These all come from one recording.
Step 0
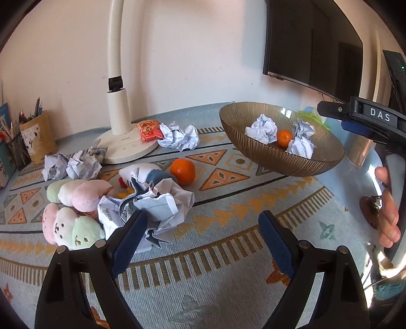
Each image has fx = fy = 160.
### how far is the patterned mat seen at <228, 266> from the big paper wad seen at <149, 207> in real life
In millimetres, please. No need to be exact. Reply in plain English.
Around 99 millimetres.

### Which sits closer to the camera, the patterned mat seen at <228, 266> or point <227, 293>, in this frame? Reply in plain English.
Point <227, 293>, by the look of it.

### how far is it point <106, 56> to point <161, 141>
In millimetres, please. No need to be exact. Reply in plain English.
~276 millimetres

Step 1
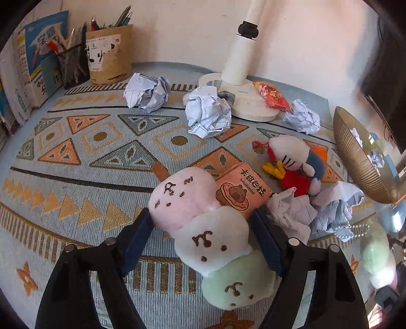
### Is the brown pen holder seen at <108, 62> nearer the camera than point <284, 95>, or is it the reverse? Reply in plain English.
The brown pen holder seen at <108, 62> is closer.

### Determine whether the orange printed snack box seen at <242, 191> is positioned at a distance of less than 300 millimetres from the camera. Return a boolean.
True

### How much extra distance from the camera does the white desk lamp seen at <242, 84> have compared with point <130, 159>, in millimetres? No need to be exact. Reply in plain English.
Estimated 117 millimetres.

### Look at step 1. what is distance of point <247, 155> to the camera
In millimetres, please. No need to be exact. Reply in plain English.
The camera is 183 millimetres from point <247, 155>.

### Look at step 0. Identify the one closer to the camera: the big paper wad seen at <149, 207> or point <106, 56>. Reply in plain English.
I'd say the big paper wad seen at <149, 207>.

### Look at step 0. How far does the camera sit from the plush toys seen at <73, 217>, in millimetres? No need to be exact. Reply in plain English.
I'd say 122 millimetres.

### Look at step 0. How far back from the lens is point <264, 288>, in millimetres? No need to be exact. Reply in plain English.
It's 112 millimetres away.

